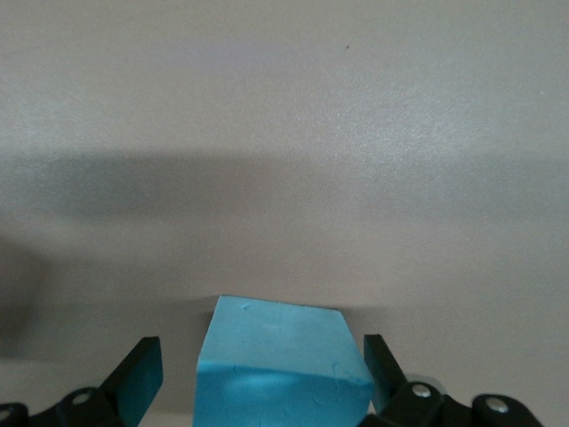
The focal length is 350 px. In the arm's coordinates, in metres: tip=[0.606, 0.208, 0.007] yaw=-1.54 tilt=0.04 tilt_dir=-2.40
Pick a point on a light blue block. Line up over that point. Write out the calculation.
Light blue block: pixel (281, 365)
Spot straight below the gripper: (263, 340)
Offset right in the picture ~ 0.007 m
Offset up in the picture ~ 0.012 m (as if seen from straight overhead; perspective puts the point's pixel below the landing spot)
Picture right, in the arm's axes = (cos(yaw), sin(yaw)) = (cos(-1.54), sin(-1.54)) = (0.031, -1.000)
Picture up, in the arm's axes = (-sin(yaw), cos(yaw)) = (1.000, 0.031)
Move = offset right * picture right + offset up * picture up = 0.007 * (0.031, -1.000) + 0.012 * (1.000, 0.031) = (0.012, -0.007) m
Goal = tip + move = (0.606, 0.208) + (0.012, -0.007) = (0.618, 0.201) m
Distance to move = sqrt(0.012**2 + (-0.007)**2) = 0.014 m
Already lined up (within 0.02 m)? 0.014 < 0.02, so yes
